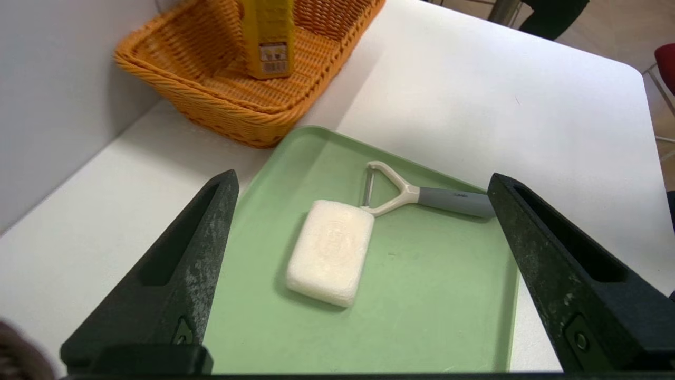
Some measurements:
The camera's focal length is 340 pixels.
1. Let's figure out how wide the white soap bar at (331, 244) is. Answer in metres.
That'd be about 0.059 metres.
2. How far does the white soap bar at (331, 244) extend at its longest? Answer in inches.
3.4 inches end to end.
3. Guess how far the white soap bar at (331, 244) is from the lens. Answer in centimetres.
29.0 centimetres from the camera.
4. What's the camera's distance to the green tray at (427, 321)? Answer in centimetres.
Somewhere near 28.7 centimetres.
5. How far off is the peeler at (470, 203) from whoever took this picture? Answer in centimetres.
Its depth is about 34.0 centimetres.
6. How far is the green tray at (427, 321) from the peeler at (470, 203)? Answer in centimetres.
Straight line: 12.5 centimetres.
